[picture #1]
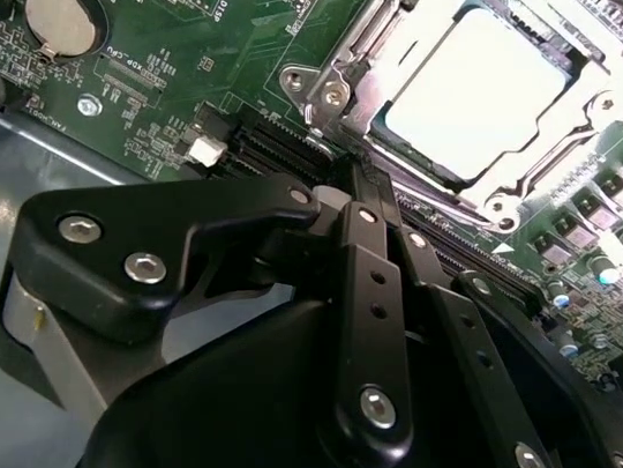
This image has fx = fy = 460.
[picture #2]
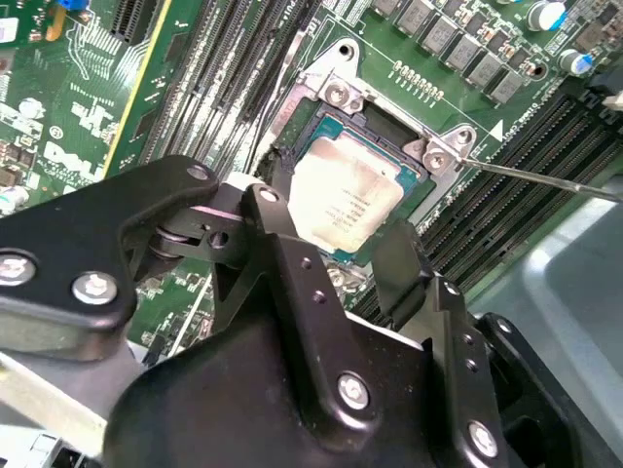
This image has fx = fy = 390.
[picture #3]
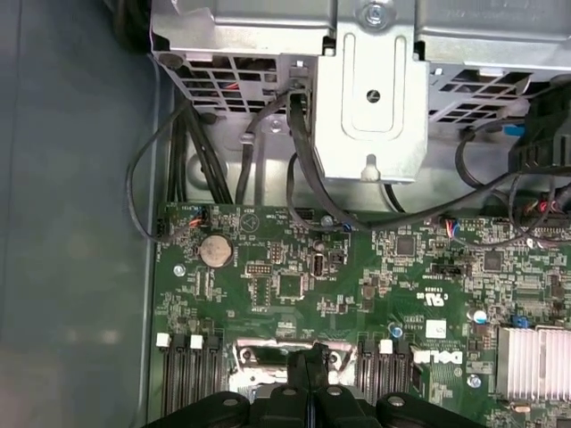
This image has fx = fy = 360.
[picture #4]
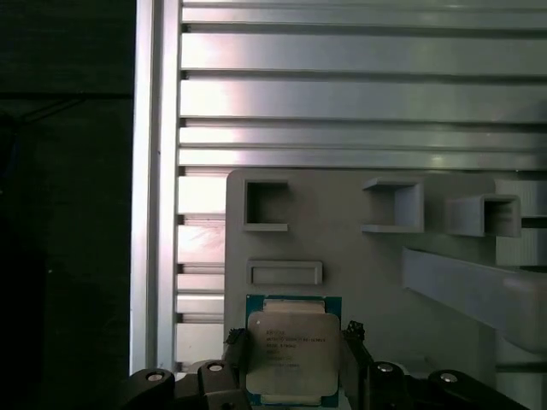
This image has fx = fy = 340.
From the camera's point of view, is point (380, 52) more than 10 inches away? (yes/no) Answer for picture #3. no
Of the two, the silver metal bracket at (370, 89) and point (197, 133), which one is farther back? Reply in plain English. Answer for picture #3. Point (197, 133).
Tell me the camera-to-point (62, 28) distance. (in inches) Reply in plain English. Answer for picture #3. The camera is 5.2 inches from point (62, 28).
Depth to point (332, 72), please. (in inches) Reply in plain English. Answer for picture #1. Around 5.4 inches.
